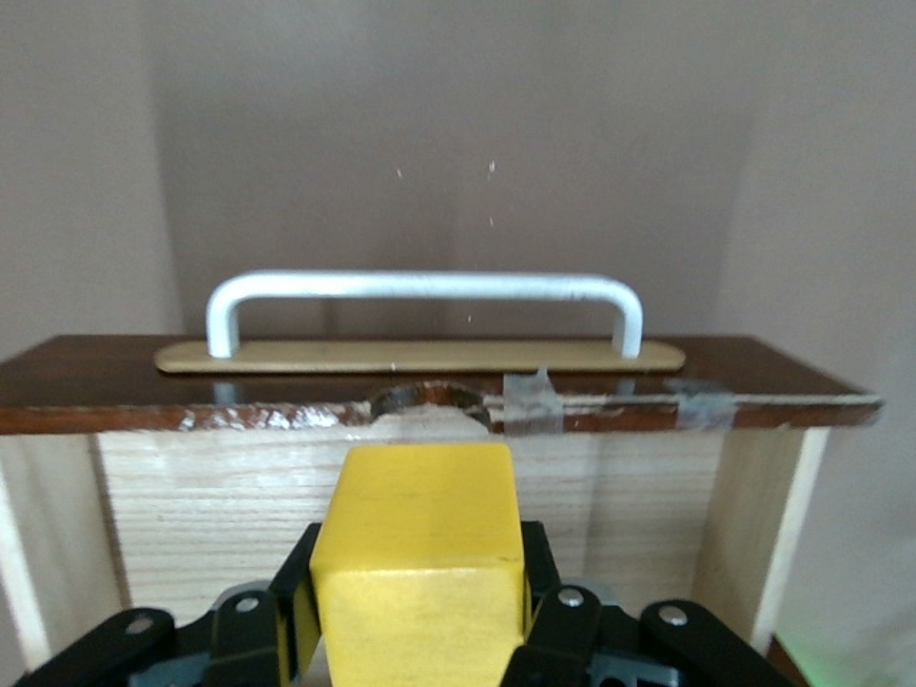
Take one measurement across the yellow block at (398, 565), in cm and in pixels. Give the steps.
True size ≈ 5.0 cm
Endpoints: (309, 568), (524, 563)
Apparent size = √((524 - 309)² + (568 - 563)²) = 215 px
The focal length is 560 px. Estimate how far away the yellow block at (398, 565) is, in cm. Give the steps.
Distance from the camera = focal length · true size / apparent size = 560 · 5.0 / 215 = 13.0 cm
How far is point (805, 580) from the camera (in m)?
0.48
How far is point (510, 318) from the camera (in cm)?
36.8
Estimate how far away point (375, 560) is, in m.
0.13
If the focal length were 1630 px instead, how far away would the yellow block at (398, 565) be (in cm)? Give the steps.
Distance from the camera = focal length · true size / apparent size = 1630 · 5.0 / 215 = 37.9 cm
